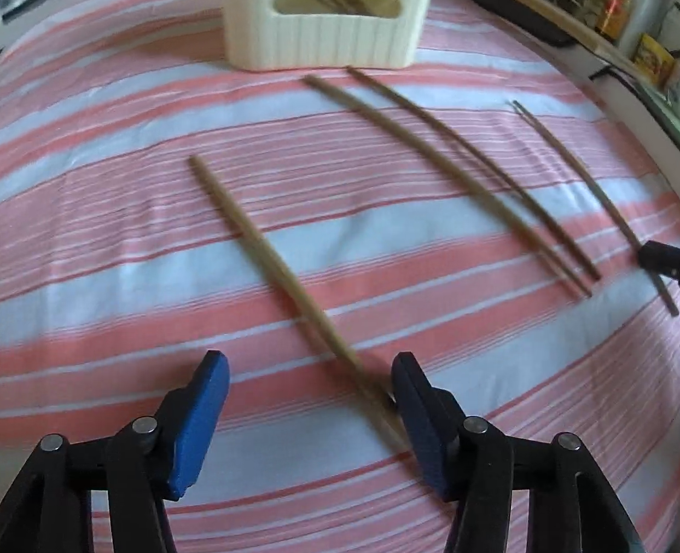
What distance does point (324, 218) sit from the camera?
0.159 metres

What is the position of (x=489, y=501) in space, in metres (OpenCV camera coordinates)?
(0.031, 0.044, 0.052)

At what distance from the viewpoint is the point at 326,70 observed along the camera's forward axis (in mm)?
225

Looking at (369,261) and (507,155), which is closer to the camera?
(369,261)

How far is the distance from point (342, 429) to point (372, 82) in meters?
0.226

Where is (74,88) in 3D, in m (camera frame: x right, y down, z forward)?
(-0.236, -0.172, 0.199)

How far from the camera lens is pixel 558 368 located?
0.137 m

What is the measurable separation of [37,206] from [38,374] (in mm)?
108

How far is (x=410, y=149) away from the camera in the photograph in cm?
19.2

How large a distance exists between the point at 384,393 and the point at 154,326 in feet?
0.317

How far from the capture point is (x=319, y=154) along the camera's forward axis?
18.0 cm

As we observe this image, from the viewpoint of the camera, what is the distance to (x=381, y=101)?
21.4 centimetres

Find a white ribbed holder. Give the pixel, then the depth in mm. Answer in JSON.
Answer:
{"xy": [327, 9], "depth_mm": 185}

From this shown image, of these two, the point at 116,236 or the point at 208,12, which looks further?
the point at 208,12

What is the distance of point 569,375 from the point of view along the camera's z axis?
13.6cm

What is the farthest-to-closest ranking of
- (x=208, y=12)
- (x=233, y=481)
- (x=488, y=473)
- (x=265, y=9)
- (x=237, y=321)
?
(x=208, y=12), (x=265, y=9), (x=237, y=321), (x=233, y=481), (x=488, y=473)

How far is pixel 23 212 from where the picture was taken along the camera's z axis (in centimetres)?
13.7

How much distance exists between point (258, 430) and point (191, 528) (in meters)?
0.048
